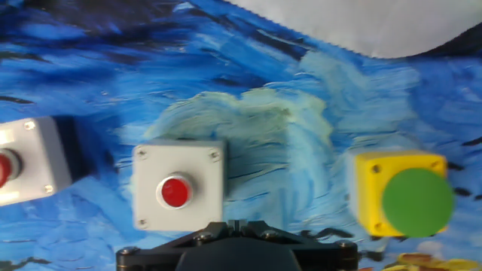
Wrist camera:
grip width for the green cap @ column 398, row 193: 0.06 meters
